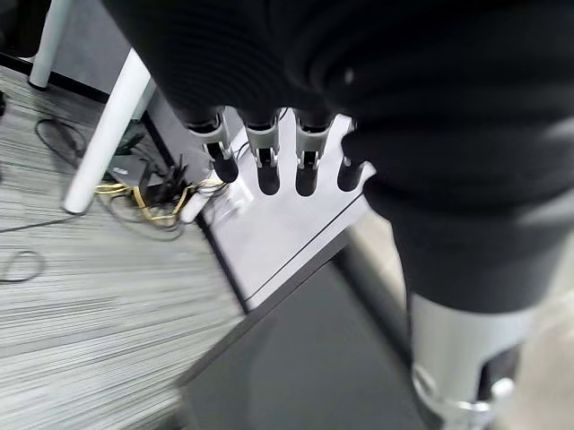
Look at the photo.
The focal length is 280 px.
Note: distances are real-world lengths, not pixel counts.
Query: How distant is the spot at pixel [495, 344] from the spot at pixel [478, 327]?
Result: 0.4 inches
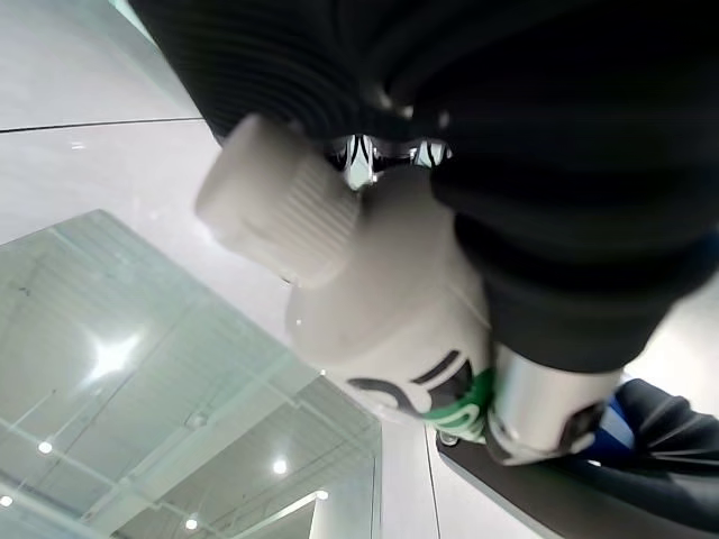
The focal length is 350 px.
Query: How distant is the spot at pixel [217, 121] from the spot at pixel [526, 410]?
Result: 4.3 inches
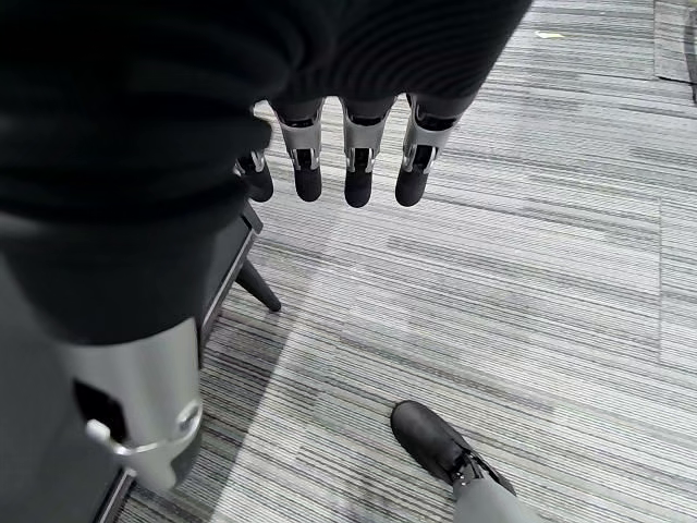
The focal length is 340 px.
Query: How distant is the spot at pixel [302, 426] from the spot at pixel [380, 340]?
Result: 7.2 inches
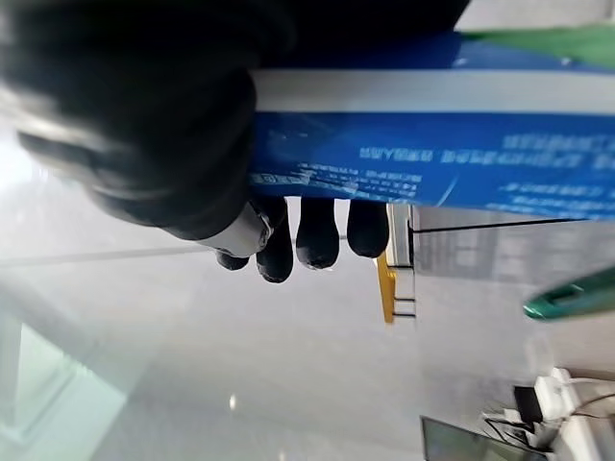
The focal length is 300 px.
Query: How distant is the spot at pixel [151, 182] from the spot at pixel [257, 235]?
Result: 1.8 inches
